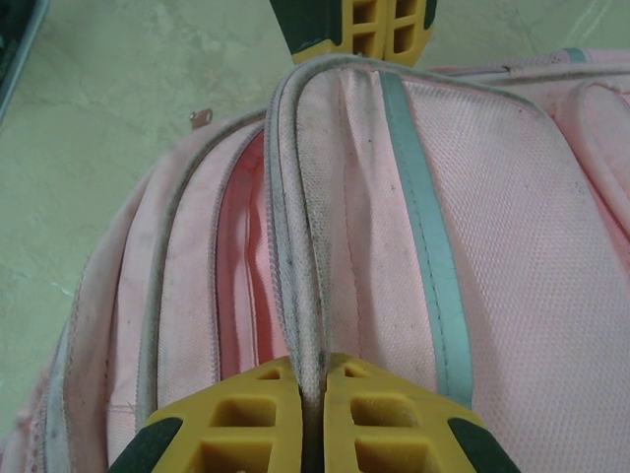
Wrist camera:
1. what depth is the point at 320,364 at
That's 7.5 centimeters.
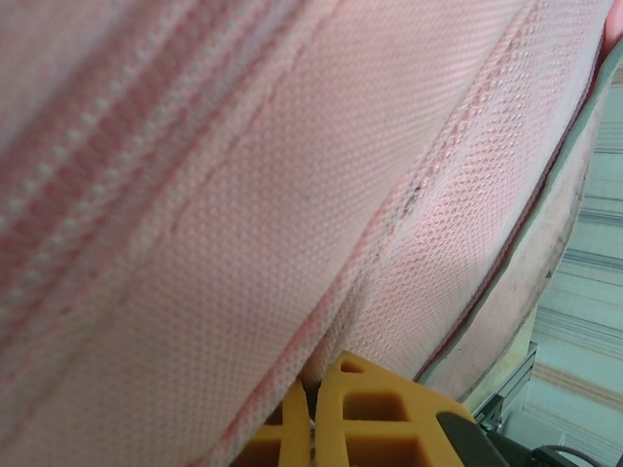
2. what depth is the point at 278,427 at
That's 6.1 centimeters.
